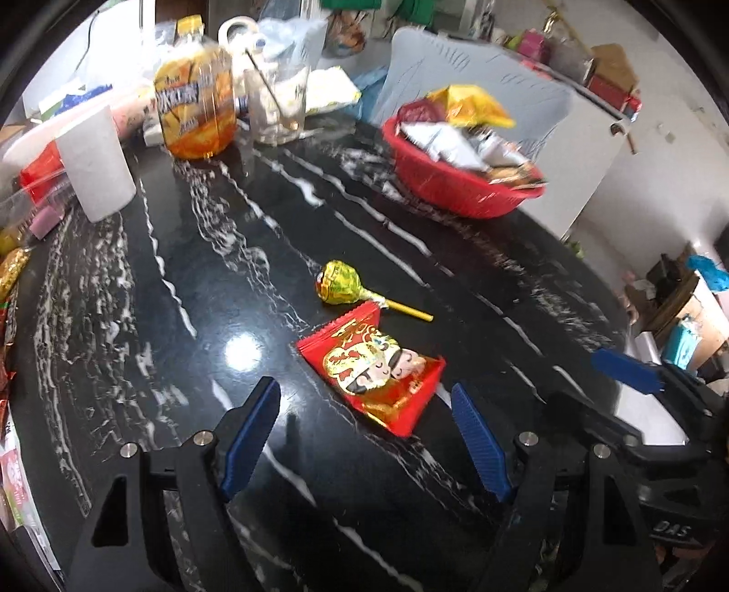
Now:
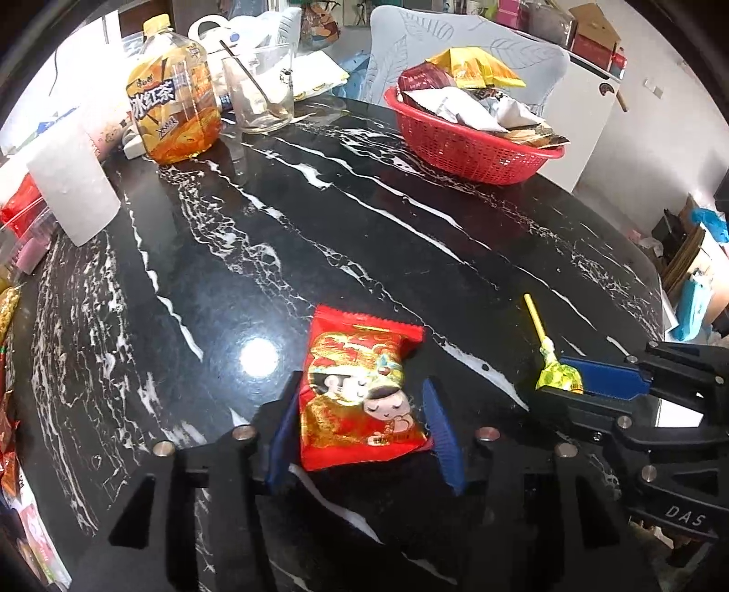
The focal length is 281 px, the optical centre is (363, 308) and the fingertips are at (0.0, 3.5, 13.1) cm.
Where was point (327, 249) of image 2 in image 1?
[309, 260]
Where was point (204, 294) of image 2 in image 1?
[203, 284]
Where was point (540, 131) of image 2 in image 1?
[520, 172]
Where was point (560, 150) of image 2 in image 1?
[538, 191]
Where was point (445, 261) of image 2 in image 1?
[408, 283]
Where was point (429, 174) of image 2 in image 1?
[412, 202]
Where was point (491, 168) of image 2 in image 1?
[467, 202]
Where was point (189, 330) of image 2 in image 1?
[187, 312]
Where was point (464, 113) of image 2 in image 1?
[448, 150]
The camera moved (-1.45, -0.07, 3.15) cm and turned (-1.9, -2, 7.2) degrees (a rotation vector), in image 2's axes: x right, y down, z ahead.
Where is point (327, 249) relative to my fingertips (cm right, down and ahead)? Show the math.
Same point in image 1: (309, 260)
Lens distortion: small
Corrected for the turn = (309, 260) rotated by (1.9, 2, -7.2) degrees = (313, 257)
Parallax in x = 313 − 327 = -14 px
Pixels from centre = 313 − 363 = -50 px
Depth = (focal length × move right − pixels from centre × move ahead) / parallax = (281 × (-1.45) − (-50) × 3.15) / (-14) = (-407.45 − (-157.5)) / (-14) = -249.95 / (-14) = 17.9 cm
Right of the camera = (x − centre x) × depth / focal length = (327 − 363) × 17.9 / 281 = -2.3 cm
Down from the camera = (y − centre y) × depth / focal length = (249 − 308) × 17.9 / 281 = -3.8 cm
From the fingertips = (right, down, depth) − fingertips = (-2.3, -3.8, 17.9) − (0.0, 3.5, 13.1) = (-2.3, -7.3, 4.8) cm
Would closing now pinch that exact spot? no
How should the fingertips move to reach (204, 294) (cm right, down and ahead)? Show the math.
Same point in image 1: (203, 284)
Lens distortion: too large to triangulate
Depth by eye ≈ 15.1 cm
Right of the camera ≈ -9.7 cm
Down from the camera ≈ -0.8 cm
From the fingertips = (right, down, depth) − fingertips = (-9.7, -0.8, 15.1) − (0.0, 3.5, 13.1) = (-9.7, -4.3, 2.0) cm
Would closing now pinch that exact spot? no
